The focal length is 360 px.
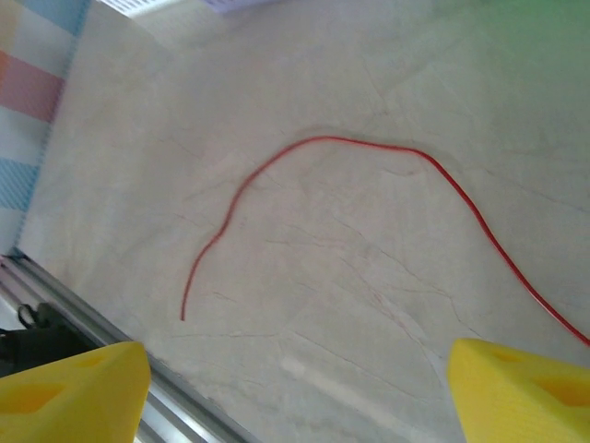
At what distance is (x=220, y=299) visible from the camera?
0.341 metres

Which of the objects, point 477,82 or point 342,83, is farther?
point 342,83

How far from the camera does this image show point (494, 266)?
0.718 feet

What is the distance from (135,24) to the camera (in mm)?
530

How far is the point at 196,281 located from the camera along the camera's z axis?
1.195 feet

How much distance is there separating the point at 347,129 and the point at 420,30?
0.090 metres

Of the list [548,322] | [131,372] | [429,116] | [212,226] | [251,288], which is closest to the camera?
[131,372]

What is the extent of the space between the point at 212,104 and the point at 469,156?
0.273 metres

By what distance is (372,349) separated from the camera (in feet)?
0.827

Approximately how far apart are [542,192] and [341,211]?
13.1cm

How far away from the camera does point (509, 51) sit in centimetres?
23.5

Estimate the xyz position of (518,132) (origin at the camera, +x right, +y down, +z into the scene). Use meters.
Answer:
(0.142, -0.056, 0.224)

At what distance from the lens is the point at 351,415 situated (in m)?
0.252

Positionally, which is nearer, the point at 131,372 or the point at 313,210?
the point at 131,372

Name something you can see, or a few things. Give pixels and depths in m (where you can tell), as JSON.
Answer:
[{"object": "table", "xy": [369, 305], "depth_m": 0.259}, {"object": "red wire", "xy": [324, 138]}]

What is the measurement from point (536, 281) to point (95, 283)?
1.576ft

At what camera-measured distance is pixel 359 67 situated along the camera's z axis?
29.9cm

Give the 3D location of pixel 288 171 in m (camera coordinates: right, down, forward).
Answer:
(-0.002, -0.046, 0.322)
